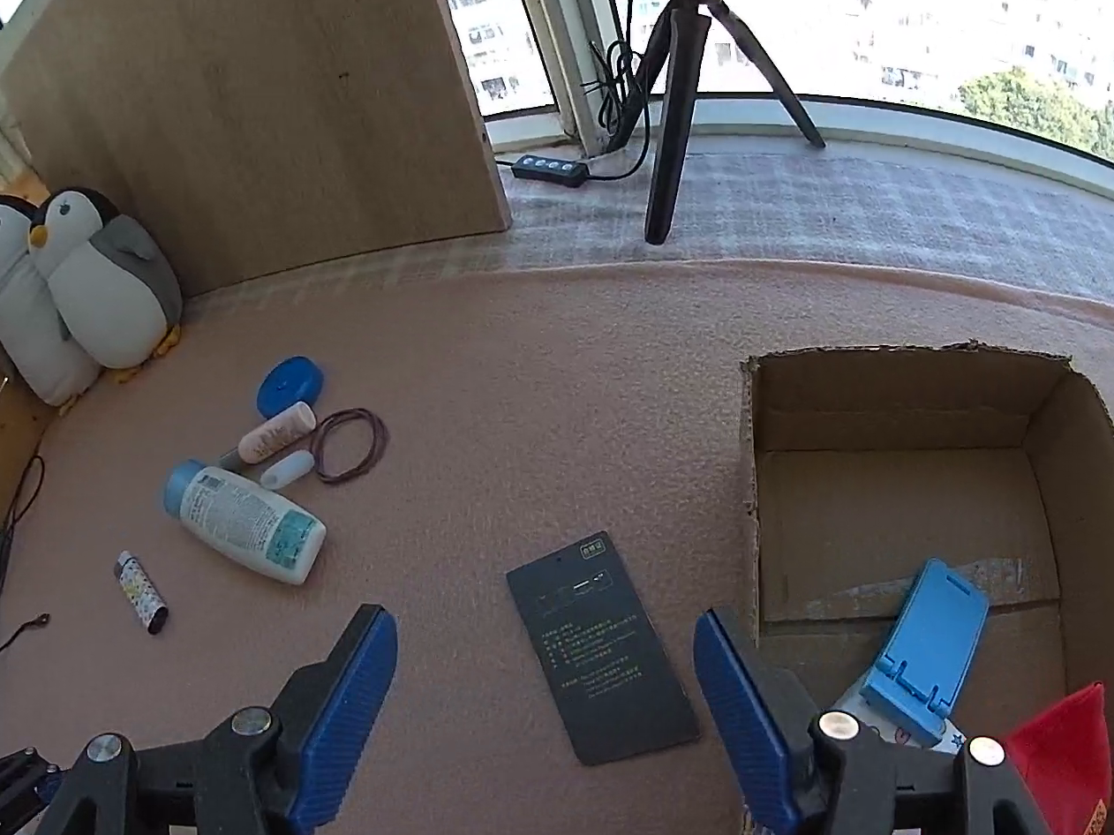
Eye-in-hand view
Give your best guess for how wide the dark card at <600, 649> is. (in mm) 50 mm
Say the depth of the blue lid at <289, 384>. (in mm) 335 mm
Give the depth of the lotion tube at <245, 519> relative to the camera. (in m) 0.272 m
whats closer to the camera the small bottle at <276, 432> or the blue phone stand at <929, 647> the blue phone stand
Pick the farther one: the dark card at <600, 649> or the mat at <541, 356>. the mat
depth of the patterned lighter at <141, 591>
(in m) 0.292 m
